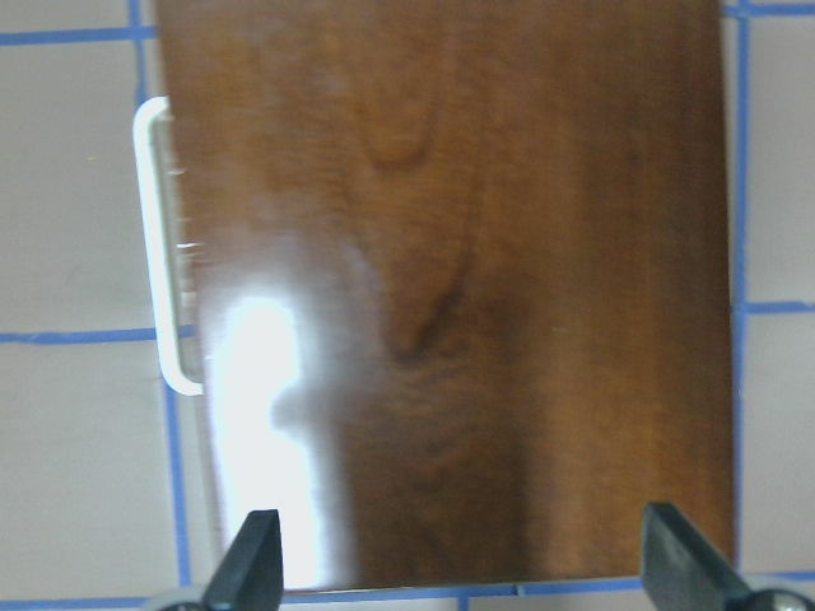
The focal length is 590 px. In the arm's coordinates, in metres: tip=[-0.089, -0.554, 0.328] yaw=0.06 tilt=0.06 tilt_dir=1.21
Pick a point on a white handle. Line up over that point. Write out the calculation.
White handle: pixel (155, 243)
Where the gripper would land: (432, 410)
Offset right in the picture ≈ -0.151 m
Offset up in the picture ≈ 0.087 m
Picture right, in the arm's axes = (cos(yaw), sin(yaw)) = (cos(0.06), sin(0.06)) = (0.998, 0.060)
Picture up, in the arm's axes = (-sin(yaw), cos(yaw)) = (-0.060, 0.998)
Move = offset right × picture right + offset up × picture up = -0.151 × (0.998, 0.060) + 0.087 × (-0.060, 0.998) = (-0.156, 0.078) m
Goal = tip + move = (-0.089, -0.554) + (-0.156, 0.078) = (-0.245, -0.476) m
Length of the move = √((-0.156)² + 0.078²) = 0.174 m
Lined up to begin with (within 0.02 m)? 0.174 ≥ 0.02, so no
